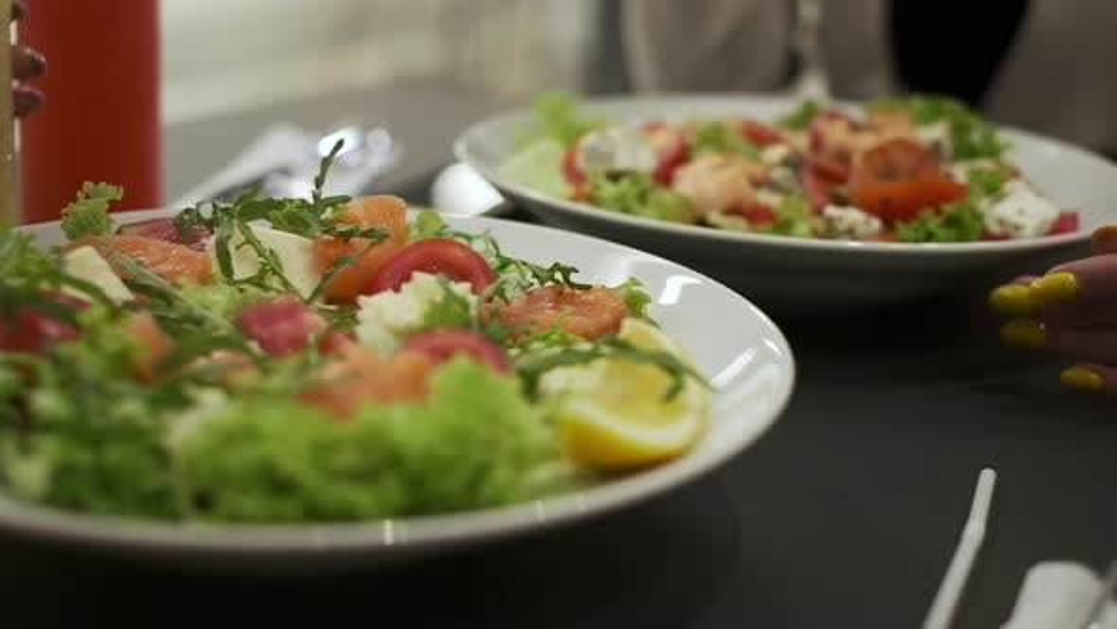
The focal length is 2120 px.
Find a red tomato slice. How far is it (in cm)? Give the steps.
Location: (434, 264)
Edges: (377, 271), (487, 262)
Size in the image = sqrt((487 - 377)^2 + (271 - 262)^2) = 110 px
True size ≈ 3.9 cm
Distance from the camera = focal length * true size / size in the image = 2120 * 3.9 / 110 = 75.2 cm
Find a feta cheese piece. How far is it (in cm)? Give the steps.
Location: (402, 309)
Edges: (356, 334), (468, 283)
Size in the image = sqrt((468 - 356)^2 + (334 - 283)^2) = 123 px
True size ≈ 4.0 cm
Distance from the camera = focal length * true size / size in the image = 2120 * 4.0 / 123 = 68.9 cm
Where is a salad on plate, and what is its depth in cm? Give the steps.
Location: (796, 173)
Edges: (512, 156), (1074, 213)
Size in the image = sqrt((1074 - 512)^2 + (213 - 156)^2) = 565 px
True size ≈ 27.6 cm
Distance from the camera = focal length * true size / size in the image = 2120 * 27.6 / 565 = 103.6 cm
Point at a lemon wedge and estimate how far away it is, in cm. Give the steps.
Location: (627, 408)
Edges: (557, 415), (709, 398)
Size in the image = sqrt((709 - 557)^2 + (415 - 398)^2) = 153 px
True size ≈ 4.6 cm
Distance from the camera = focal length * true size / size in the image = 2120 * 4.6 / 153 = 63.7 cm
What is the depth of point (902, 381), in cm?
86.2
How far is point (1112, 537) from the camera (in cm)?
73.3
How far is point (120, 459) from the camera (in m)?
0.570
